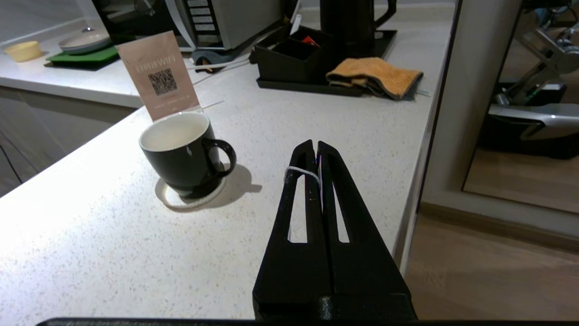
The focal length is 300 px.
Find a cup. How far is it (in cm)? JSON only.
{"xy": [182, 166], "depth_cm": 36.6}
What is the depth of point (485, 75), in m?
0.89
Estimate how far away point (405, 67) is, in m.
0.64
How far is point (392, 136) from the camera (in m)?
0.46
